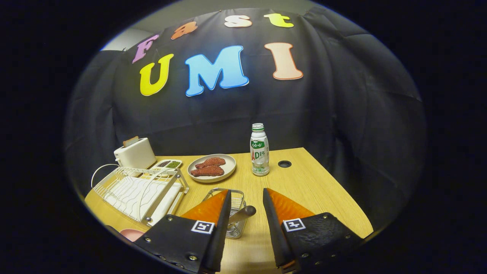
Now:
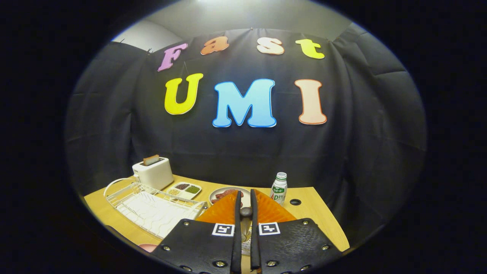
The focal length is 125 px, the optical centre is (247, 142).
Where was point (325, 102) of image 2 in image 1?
[299, 60]
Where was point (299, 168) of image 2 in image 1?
[282, 126]
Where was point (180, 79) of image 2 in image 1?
[153, 63]
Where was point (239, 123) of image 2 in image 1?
[211, 87]
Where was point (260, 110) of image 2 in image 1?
[231, 72]
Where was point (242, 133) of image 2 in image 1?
[216, 97]
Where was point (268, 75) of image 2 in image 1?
[236, 43]
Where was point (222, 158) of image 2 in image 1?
[199, 127]
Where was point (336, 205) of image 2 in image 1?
[335, 167]
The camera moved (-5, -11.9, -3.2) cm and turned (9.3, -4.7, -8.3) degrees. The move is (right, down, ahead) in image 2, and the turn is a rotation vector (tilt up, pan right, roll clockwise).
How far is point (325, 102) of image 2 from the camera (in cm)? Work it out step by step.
In image 1: (299, 60)
Lens distortion: too large to triangulate
Depth by eye ≈ 56.3 cm
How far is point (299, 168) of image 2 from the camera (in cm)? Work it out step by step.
In image 1: (282, 126)
Lens distortion: too large to triangulate
Depth by eye ≈ 61.5 cm
